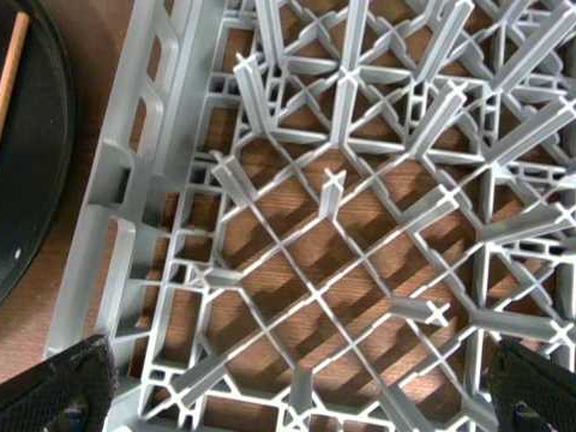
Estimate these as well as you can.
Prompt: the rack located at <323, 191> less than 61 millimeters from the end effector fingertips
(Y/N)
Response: N

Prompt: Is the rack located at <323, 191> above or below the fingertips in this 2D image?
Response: above

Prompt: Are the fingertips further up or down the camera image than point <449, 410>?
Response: up

